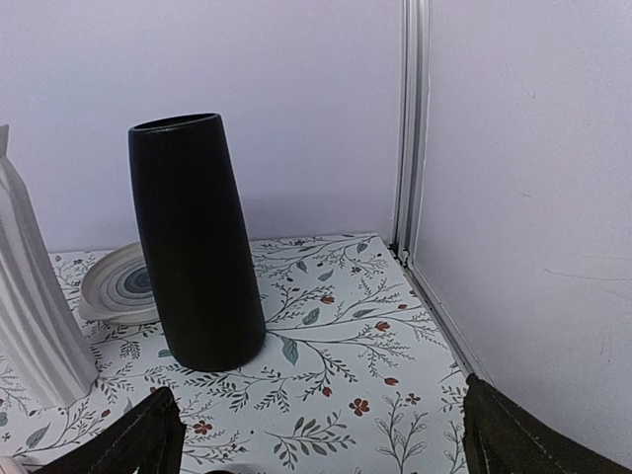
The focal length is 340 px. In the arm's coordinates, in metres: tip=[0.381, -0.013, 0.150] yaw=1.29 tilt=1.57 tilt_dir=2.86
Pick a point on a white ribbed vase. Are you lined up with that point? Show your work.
White ribbed vase: pixel (42, 341)
Where the gripper would land if lowered vertically: below the picture
Gap right in the picture ~ -0.220 m
Gap up in the picture ~ 0.079 m
Picture right, in the arm's axes = (cos(yaw), sin(yaw)) = (cos(1.29), sin(1.29)) = (0.277, 0.961)
Picture up, in the arm's axes = (-sin(yaw), cos(yaw)) = (-0.961, 0.277)
Move = gap right * picture right + gap up * picture up = -0.220 * (0.277, 0.961) + 0.079 * (-0.961, 0.277) = (-0.137, -0.190) m
Goal = tip + move = (0.381, -0.013) + (-0.137, -0.190) = (0.244, -0.203) m
Length of the move = sqrt((-0.137)**2 + (-0.190)**2) = 0.234 m
Lined up (within 0.02 m)? 0.234 >= 0.02, so no
